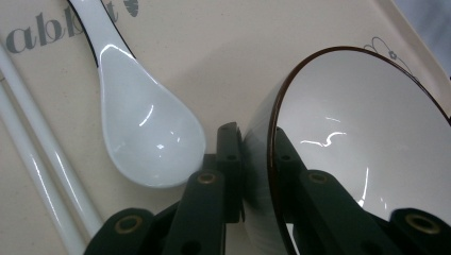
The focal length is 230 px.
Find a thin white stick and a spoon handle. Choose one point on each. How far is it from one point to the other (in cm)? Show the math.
Thin white stick: at (73, 188), depth: about 9.8 cm
Spoon handle: at (102, 34), depth: about 11.9 cm
Offset in the image plane: about 7.5 cm
Depth offset = 11.9 - 9.8 = 2.1 cm
Distance = sqrt(offset in the image plane^2 + depth offset^2) = sqrt(7.5^2 + 2.1^2) = 7.8 cm
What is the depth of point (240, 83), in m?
0.151
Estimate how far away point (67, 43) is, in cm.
11.6
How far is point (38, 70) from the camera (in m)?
0.107
